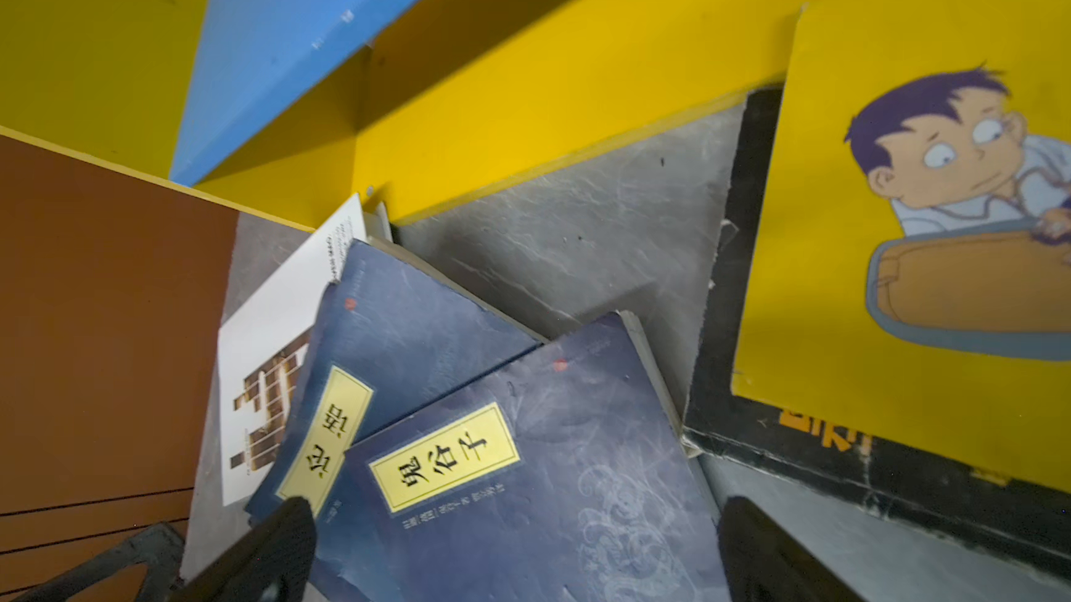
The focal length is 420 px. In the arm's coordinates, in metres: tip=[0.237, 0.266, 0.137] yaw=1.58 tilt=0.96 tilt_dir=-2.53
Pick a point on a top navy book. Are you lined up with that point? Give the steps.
Top navy book: pixel (575, 537)
Spot straight below the gripper: (671, 463)
Error right in the picture ≈ -0.048 m
Error up in the picture ≈ -0.034 m
Picture right, in the arm's axes = (cos(yaw), sin(yaw)) = (cos(1.58), sin(1.58)) = (-0.009, 1.000)
Picture up, in the arm's axes = (-sin(yaw), cos(yaw)) = (-1.000, -0.009)
Move = error right * picture right + error up * picture up = -0.048 * (-0.009, 1.000) + (-0.034) * (-1.000, -0.009) = (0.034, -0.048) m
Target = tip + move = (0.237, 0.266) + (0.034, -0.048) = (0.271, 0.218) m
Length of the move = sqrt(0.034^2 + (-0.048)^2) = 0.059 m
Lined up (within 0.02 m)? 0.059 >= 0.02, so no
